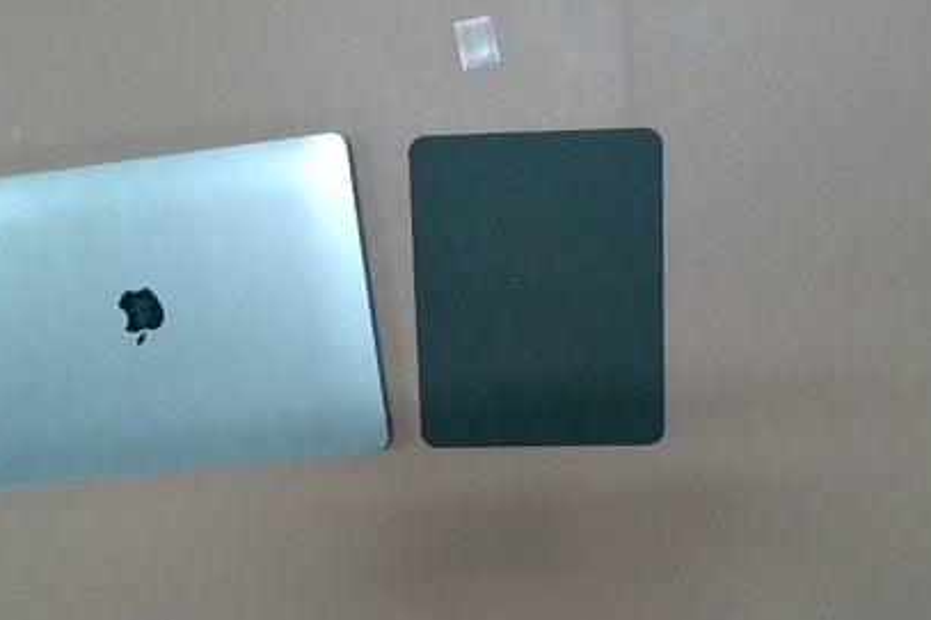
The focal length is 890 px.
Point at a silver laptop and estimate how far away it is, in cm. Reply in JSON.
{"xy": [154, 314], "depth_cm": 59.6}
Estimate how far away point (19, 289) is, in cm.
60.0
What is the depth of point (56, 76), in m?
0.586
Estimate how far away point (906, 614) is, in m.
0.601
